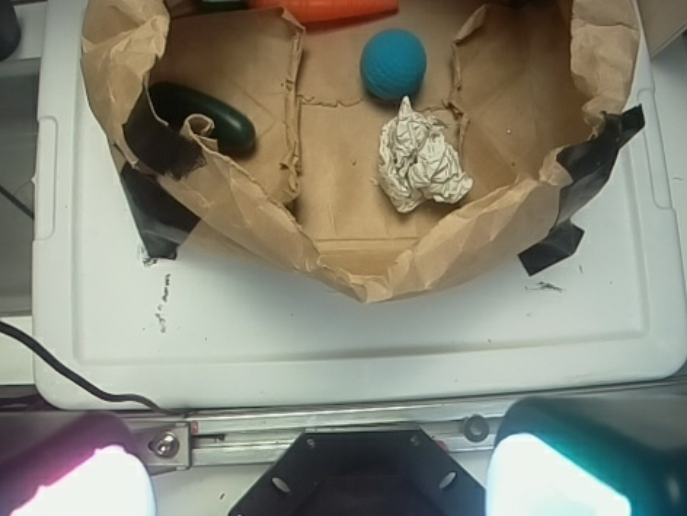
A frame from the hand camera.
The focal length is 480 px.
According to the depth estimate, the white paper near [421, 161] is 0.274 metres from the camera.
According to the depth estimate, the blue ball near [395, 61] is 0.283 metres from the camera.
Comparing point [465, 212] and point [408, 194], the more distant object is point [408, 194].
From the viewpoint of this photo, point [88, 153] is 0.294 metres away.
